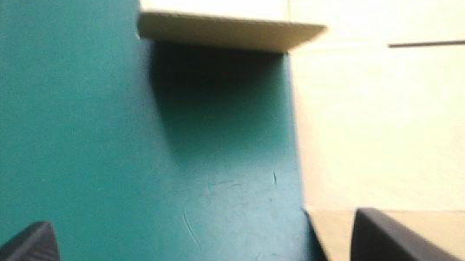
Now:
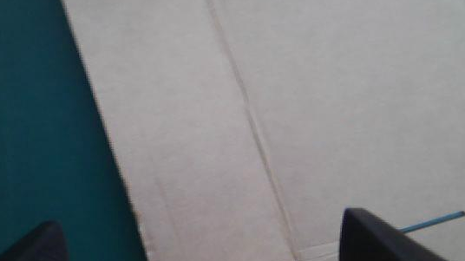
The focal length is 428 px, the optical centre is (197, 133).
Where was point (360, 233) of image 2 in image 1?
on the gripper
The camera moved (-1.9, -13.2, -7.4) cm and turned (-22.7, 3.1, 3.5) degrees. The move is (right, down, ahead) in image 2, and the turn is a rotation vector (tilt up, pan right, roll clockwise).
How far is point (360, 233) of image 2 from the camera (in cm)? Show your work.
Same point in image 1: it moves with the camera, so can't triangulate
Depth by eye ~ 10.5 cm
